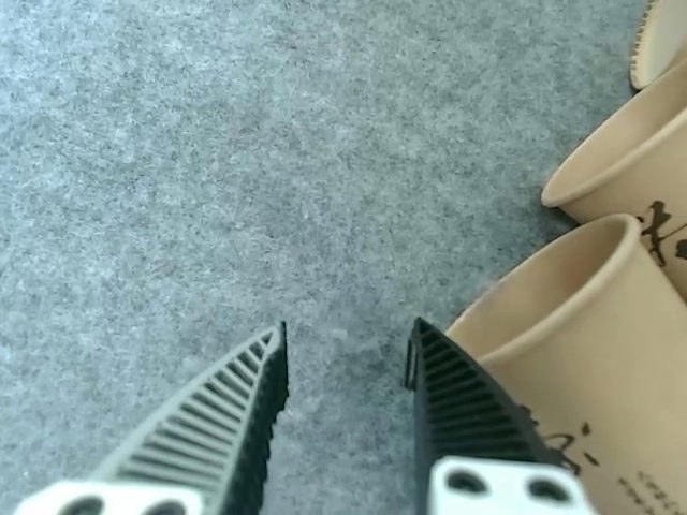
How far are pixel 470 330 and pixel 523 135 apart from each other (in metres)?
0.081

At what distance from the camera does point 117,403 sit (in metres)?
0.161

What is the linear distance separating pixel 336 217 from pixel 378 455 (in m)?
0.084

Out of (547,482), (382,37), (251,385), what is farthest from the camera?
(382,37)

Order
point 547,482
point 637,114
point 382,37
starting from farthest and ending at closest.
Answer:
1. point 382,37
2. point 637,114
3. point 547,482

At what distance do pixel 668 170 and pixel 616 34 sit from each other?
10.3 cm

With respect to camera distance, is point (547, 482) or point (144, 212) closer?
point (547, 482)

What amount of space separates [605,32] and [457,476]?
202 millimetres

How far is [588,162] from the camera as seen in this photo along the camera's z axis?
6.53 inches

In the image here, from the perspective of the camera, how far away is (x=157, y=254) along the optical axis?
0.564ft

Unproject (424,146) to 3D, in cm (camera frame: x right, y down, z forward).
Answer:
(3.2, -4.4, 18.6)

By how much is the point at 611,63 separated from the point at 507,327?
0.121 meters

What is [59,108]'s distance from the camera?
0.594 ft

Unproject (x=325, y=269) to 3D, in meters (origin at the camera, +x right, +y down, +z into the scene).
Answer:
(-0.006, 0.004, 0.174)

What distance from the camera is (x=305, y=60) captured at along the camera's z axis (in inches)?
7.53

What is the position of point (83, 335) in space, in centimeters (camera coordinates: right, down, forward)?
(-8.8, 2.6, 16.5)

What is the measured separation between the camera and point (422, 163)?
0.605ft

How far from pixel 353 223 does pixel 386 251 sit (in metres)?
0.016

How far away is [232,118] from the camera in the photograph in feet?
0.605

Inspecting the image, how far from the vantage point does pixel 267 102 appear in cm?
18.6

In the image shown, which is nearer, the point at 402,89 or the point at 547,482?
the point at 547,482

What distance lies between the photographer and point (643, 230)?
0.466ft

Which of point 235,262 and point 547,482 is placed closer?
point 547,482
